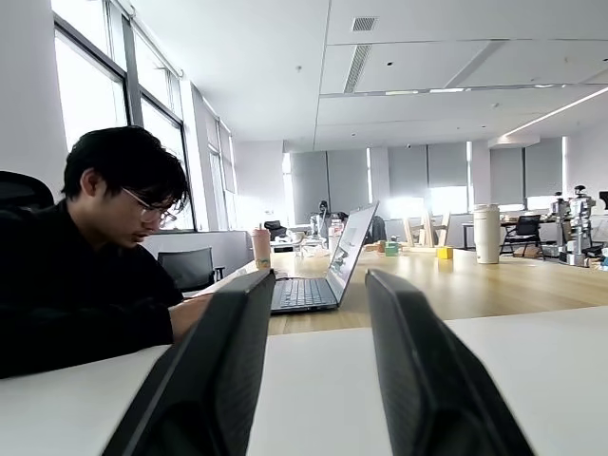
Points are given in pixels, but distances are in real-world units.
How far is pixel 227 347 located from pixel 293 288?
0.709 metres

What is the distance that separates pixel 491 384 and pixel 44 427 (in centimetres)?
34.3

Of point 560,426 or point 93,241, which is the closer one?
point 560,426

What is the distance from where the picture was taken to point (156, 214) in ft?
1.991

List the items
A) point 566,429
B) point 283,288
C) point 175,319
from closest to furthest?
1. point 566,429
2. point 175,319
3. point 283,288

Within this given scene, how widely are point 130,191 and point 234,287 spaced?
60.6 cm

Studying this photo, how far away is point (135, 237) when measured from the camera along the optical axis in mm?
620

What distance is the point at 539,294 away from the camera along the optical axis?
575mm

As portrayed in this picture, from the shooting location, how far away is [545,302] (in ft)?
1.722

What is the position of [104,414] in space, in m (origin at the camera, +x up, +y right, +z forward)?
(-0.153, -0.188, 0.261)

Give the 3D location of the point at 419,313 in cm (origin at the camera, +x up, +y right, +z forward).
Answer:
(-1.6, 2.6, 6.8)

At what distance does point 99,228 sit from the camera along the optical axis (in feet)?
1.920

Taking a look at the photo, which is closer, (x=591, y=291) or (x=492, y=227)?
(x=591, y=291)

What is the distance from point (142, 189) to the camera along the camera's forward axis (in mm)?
576

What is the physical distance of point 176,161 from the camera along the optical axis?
2.056 feet

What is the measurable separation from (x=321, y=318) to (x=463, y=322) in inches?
9.06

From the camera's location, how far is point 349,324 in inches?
19.12
